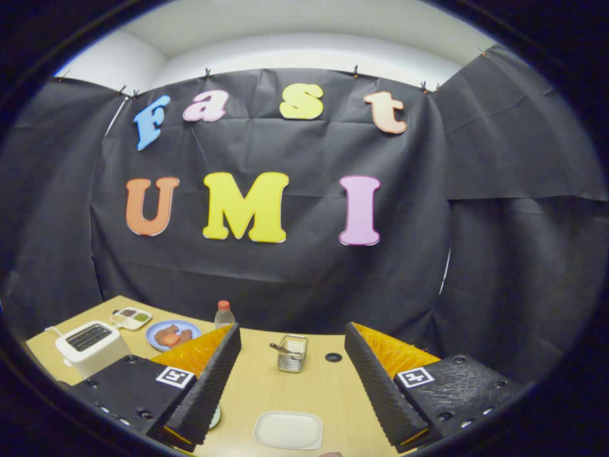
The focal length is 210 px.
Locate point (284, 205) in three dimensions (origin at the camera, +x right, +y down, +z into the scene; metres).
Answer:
(-0.080, -0.105, 0.832)

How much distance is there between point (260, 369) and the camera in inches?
18.45

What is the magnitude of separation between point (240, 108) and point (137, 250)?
91.8 cm

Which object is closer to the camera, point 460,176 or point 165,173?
point 460,176

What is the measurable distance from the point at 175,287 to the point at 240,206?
536mm

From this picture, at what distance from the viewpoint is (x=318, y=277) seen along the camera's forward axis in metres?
0.843

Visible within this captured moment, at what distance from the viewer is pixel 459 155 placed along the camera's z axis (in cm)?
66.8

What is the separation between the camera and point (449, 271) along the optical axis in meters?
0.734

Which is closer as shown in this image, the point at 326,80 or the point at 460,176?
the point at 460,176

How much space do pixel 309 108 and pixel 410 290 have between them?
1.029 metres

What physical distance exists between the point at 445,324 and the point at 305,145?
1067 millimetres

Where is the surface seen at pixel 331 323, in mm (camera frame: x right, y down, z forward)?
(125, 490, 858)

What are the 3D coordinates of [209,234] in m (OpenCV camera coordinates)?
(-0.404, 0.027, 0.838)

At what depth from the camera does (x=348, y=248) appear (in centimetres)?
83.2

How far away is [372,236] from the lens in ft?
2.686

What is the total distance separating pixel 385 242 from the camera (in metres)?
0.833

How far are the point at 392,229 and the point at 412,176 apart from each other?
0.281m

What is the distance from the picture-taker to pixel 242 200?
32.72 inches

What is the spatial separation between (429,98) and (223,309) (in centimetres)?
139.9

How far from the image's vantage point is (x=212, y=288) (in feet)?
2.717
